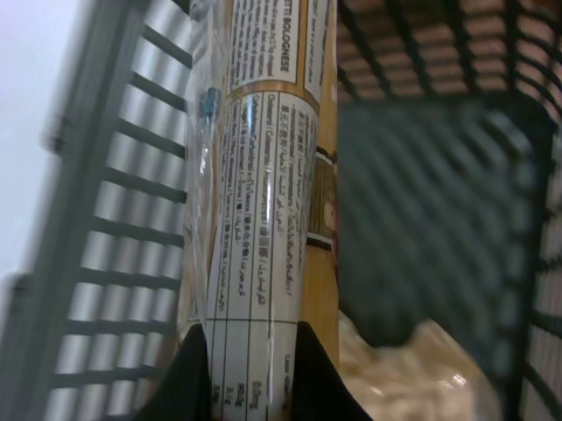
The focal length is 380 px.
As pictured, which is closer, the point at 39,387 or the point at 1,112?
the point at 39,387

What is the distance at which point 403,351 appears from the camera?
0.325 meters

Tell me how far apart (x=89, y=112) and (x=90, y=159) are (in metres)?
0.031

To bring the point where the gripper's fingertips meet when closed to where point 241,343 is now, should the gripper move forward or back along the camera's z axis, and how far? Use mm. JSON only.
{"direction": "back", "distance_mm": 23}

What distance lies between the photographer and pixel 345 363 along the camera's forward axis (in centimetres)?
32.8

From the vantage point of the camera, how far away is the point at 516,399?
29.2cm

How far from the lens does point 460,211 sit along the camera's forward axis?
1.100 feet

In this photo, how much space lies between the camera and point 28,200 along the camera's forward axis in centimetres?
38.0

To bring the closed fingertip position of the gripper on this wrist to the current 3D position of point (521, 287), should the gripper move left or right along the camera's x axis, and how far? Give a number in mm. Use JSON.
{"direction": "right", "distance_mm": 193}

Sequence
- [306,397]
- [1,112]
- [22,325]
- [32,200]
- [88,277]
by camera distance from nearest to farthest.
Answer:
[306,397]
[22,325]
[88,277]
[1,112]
[32,200]

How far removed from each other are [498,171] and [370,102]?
140 millimetres

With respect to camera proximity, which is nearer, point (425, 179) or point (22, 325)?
point (22, 325)

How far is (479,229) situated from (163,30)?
0.981ft

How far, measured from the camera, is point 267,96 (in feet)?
0.265

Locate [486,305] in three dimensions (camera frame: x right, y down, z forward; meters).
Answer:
(0.164, 0.076, 0.311)

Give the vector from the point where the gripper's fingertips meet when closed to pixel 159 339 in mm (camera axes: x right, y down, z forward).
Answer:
(-98, 77, 224)

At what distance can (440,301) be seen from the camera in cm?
32.9

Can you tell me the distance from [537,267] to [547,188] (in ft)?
0.207

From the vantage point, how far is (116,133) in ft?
0.862

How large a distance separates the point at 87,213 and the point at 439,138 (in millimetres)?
305

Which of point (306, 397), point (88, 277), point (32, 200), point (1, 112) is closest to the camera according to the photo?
point (306, 397)

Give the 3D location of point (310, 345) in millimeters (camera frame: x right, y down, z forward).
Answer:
(6, 28, 78)

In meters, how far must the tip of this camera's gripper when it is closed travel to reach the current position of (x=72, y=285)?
0.206

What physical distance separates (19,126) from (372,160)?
357 mm

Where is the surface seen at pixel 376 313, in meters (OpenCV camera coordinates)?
(0.087, 0.096, 0.355)

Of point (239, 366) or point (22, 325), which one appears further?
point (22, 325)

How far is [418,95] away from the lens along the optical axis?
37.5 centimetres
